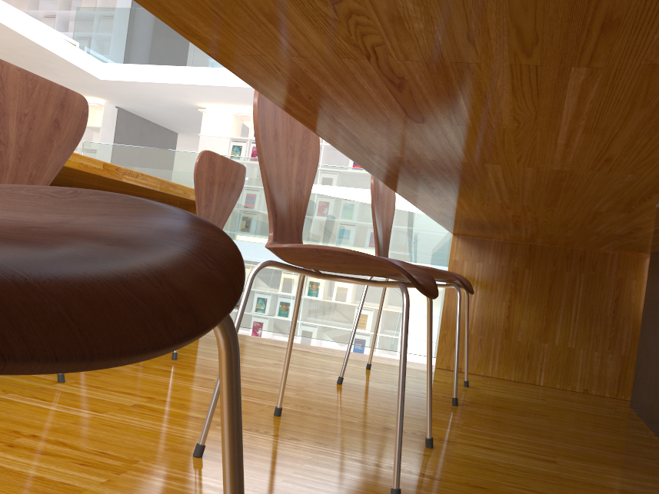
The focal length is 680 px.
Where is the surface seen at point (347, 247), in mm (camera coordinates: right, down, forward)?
(77, 4, 2978)

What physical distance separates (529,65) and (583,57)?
0.16ft

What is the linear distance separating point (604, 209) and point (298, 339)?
787 cm

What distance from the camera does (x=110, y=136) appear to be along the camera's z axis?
10.4 meters

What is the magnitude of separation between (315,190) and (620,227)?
1.52 m

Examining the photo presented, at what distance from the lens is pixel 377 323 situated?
250cm

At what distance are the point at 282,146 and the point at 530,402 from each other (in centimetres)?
138

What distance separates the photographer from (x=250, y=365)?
2.27 m

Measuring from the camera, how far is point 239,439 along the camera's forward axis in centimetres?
38

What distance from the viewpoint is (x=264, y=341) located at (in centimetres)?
294

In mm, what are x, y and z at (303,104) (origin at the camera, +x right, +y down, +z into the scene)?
(-31, -168, 807)

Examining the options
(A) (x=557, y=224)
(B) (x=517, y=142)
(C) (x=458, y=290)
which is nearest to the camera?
(B) (x=517, y=142)

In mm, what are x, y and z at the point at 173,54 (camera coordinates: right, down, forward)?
(-1976, -2440, 8642)

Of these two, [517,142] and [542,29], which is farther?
[517,142]

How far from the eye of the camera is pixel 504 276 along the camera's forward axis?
277 cm

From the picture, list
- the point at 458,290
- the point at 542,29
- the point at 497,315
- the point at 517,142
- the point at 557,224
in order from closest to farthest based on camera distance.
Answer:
the point at 542,29, the point at 517,142, the point at 557,224, the point at 458,290, the point at 497,315

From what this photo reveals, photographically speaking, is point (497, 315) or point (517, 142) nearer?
point (517, 142)

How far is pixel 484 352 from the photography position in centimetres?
277

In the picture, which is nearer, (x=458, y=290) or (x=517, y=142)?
(x=517, y=142)

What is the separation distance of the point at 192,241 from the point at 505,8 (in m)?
0.26

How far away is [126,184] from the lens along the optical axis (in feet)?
7.83

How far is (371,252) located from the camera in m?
2.96

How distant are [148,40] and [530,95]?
8846 mm
